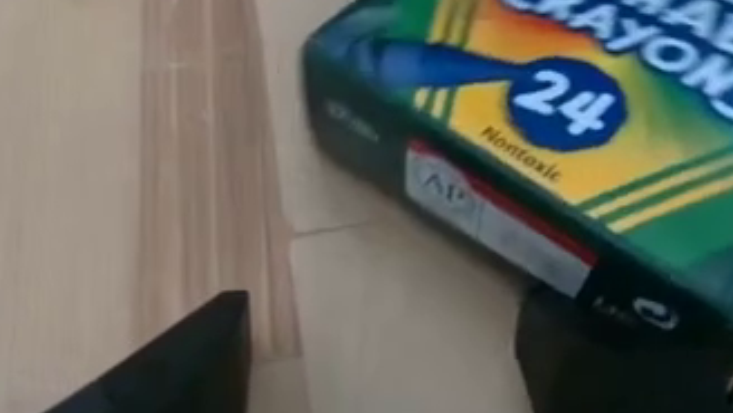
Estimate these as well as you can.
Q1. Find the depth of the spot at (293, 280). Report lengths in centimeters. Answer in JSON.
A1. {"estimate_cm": 11.7}

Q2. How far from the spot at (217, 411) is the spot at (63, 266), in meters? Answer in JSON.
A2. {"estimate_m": 0.051}

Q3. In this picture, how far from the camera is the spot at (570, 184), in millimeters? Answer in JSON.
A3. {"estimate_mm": 91}

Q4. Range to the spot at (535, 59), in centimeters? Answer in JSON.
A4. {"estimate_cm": 10.1}

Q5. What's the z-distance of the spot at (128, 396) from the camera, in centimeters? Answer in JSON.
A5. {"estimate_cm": 6.9}

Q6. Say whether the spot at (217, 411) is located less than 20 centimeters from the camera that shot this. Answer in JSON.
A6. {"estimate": true}

